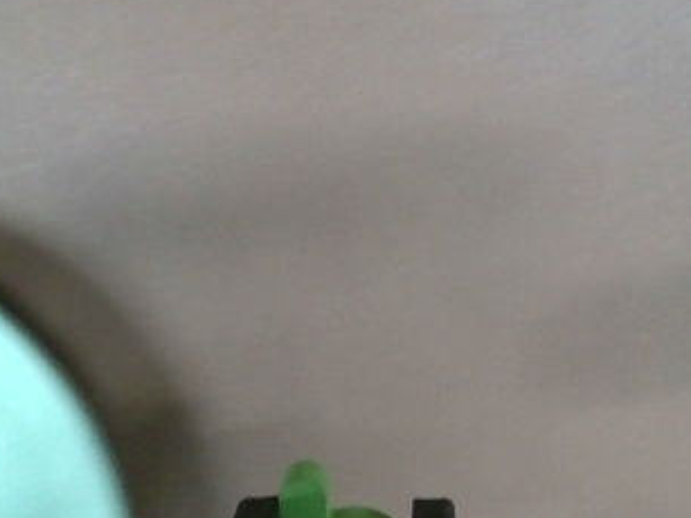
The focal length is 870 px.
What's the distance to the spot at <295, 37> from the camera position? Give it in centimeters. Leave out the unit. 25.5
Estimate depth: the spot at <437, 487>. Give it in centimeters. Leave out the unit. 27.7
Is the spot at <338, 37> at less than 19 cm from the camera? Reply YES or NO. NO.
